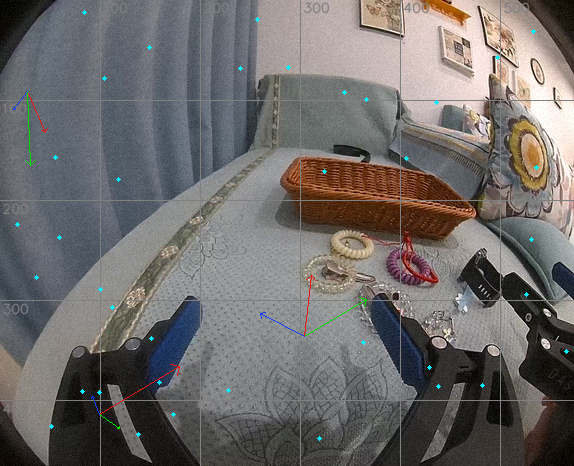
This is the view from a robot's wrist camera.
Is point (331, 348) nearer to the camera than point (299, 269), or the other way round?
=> point (331, 348)
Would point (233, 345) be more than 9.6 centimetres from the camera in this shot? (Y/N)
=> Y
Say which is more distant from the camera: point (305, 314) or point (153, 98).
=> point (153, 98)
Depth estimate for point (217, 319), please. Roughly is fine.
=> about 17 centimetres
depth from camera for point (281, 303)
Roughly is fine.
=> about 19 centimetres
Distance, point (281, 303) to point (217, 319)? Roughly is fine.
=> about 6 centimetres
